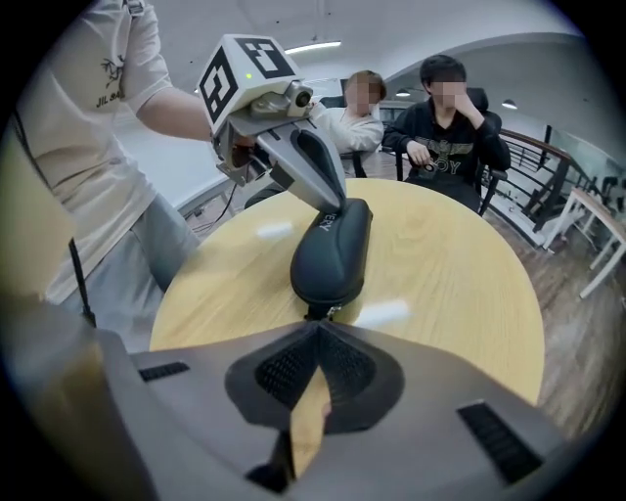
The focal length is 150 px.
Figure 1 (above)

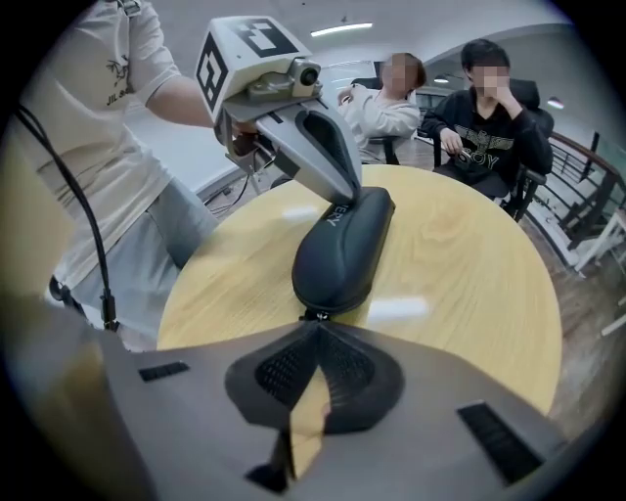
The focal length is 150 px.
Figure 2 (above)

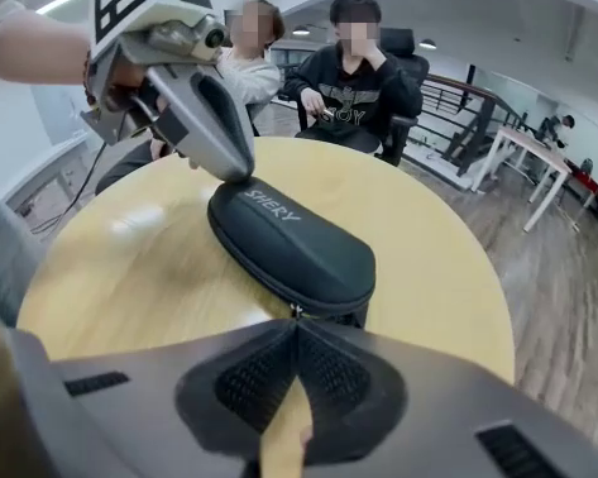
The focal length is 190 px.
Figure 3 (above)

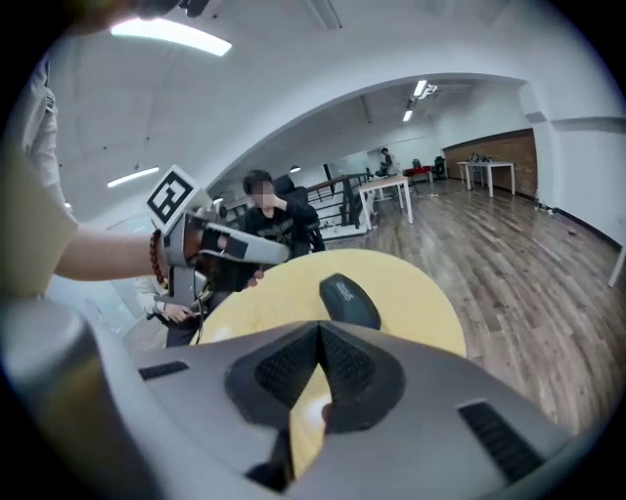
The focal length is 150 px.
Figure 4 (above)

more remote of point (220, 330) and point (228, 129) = Point (228, 129).
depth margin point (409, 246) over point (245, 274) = 143.9 centimeters.
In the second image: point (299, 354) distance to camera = 7.9 centimeters.
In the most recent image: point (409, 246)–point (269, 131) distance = 291.0 centimeters.
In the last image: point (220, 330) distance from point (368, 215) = 252.6 centimeters.
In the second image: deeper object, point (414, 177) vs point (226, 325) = Point (414, 177).
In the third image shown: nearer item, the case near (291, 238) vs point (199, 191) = The case near (291, 238).
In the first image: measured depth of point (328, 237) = 13.7 centimeters.
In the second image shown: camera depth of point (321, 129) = 11.6 centimeters.
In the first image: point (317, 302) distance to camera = 12.5 centimeters.
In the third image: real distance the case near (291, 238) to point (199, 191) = 18.9 centimeters.
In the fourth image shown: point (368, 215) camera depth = 243.1 centimeters.
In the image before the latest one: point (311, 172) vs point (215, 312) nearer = Point (215, 312).
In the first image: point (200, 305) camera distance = 16.9 centimeters.
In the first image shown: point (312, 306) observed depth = 12.7 centimeters.
